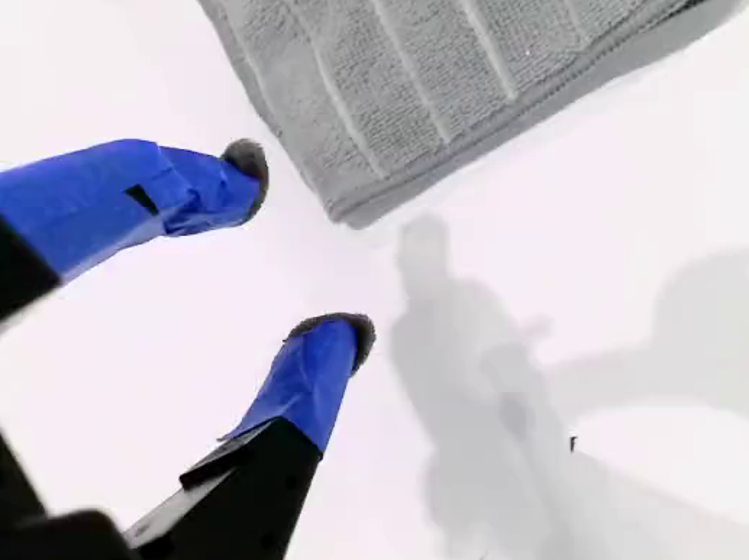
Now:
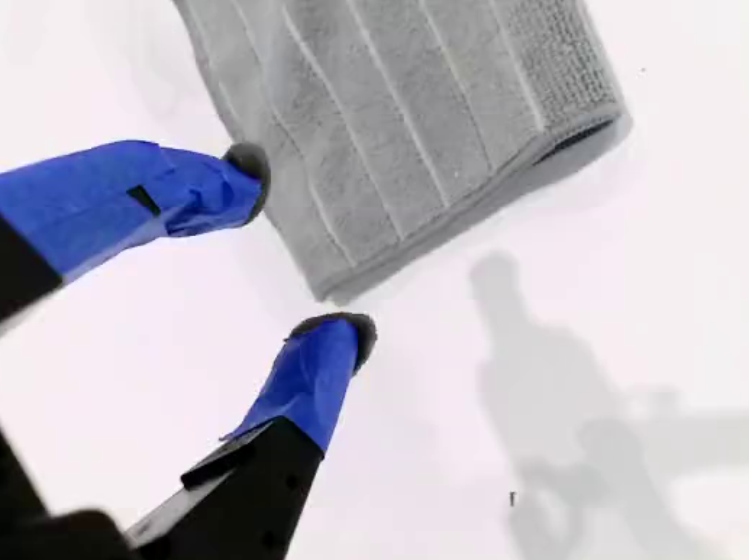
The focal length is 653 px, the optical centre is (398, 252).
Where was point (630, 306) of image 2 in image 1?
[735, 213]
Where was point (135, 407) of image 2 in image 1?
[97, 358]
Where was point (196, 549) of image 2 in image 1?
on the gripper
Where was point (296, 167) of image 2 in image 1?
[302, 53]
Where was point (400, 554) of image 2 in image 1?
[435, 508]
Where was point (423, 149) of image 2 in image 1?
[482, 22]
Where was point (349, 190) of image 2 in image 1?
[377, 80]
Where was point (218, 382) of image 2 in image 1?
[202, 325]
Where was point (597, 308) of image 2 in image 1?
[692, 218]
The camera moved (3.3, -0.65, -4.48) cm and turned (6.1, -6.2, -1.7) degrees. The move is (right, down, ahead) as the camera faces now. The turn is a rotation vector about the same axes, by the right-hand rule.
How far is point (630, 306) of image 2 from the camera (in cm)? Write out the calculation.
In image 1: (735, 213)
Lens distortion: small
With the camera's turn undone = (735, 213) rotated by (-6.1, 6.2, 1.7) degrees = (830, 294)
Parallax in x = 830 − 630 = 200 px
Pixels from centre = 830 − 398 = 432 px
Depth = (focal length × move right − pixels from centre × move ahead) ÷ parallax = (653 × 3.3 − 432 × (-4.48)) ÷ 200 = (2154.9 − (-1935.36)) ÷ 200 = 4090.26 ÷ 200 = 20.5 cm
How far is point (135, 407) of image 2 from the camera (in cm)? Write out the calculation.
In image 1: (97, 358)
Lens distortion: small
With the camera's turn undone = (97, 358) rotated by (-6.1, 6.2, 1.7) degrees = (170, 417)
Parallax in x = 170 − 135 = 35 px
Pixels from centre = 170 − 398 = -228 px
Depth = (focal length × move right − pixels from centre × move ahead) ÷ parallax = (653 × 3.3 − (-228) × (-4.48)) ÷ 35 = (2154.9 − 1021.44) ÷ 35 = 1133.46 ÷ 35 = 32.4 cm
